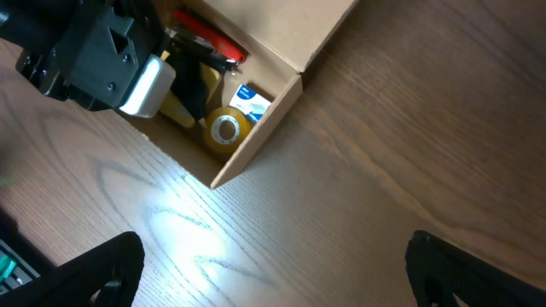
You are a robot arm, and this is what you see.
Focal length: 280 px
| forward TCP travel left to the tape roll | 250 millimetres |
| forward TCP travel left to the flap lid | 187 millimetres |
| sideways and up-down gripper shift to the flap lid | right: 18 millimetres, up: 72 millimetres |
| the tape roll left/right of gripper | left |
